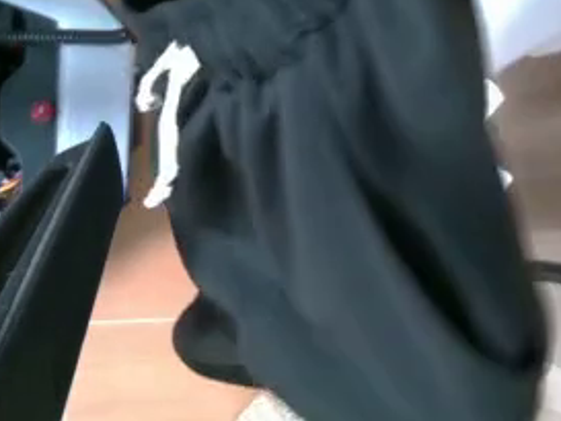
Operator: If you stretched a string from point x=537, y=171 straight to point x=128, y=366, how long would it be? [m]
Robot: I'd say 0.82 m.
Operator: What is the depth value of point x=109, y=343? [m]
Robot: About 1.24 m from the camera.
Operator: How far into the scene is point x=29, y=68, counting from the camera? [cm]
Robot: The camera is 97 cm from point x=29, y=68.
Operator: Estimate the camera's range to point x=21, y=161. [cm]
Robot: 97 cm, roughly.
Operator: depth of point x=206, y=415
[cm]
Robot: I'd estimate 128 cm.
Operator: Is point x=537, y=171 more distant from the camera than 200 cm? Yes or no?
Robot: No.
